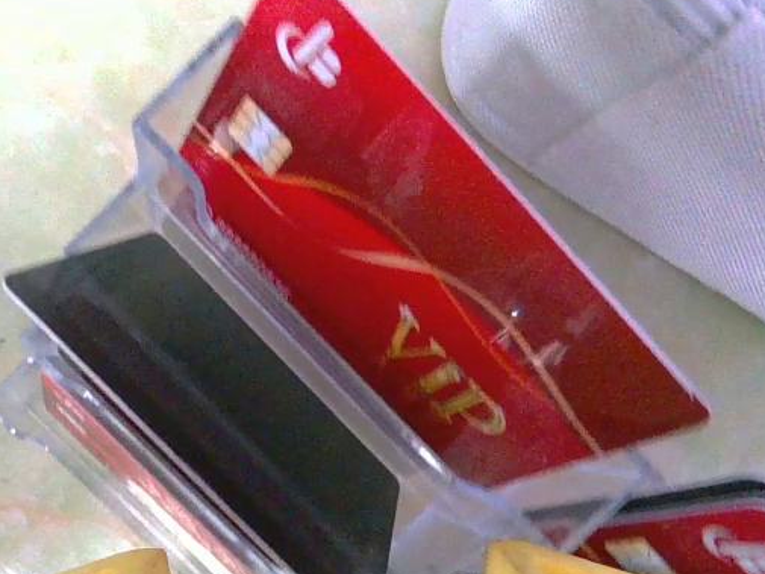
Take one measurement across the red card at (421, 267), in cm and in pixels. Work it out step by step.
Real span ≈ 8.6 cm
Edge pixels: (230, 58), (592, 454)
Apparent span = √((592 - 230)² + (454 - 58)²) = 537 px
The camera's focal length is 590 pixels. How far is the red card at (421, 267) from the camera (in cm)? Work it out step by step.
Depth = focal length · real span / apparent span = 590 · 8.6 / 537 = 9.4 cm
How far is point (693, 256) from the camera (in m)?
0.184
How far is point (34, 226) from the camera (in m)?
0.183
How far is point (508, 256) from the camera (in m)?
0.085
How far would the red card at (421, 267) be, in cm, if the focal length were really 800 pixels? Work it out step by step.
Depth = focal length · real span / apparent span = 800 · 8.6 / 537 = 12.8 cm
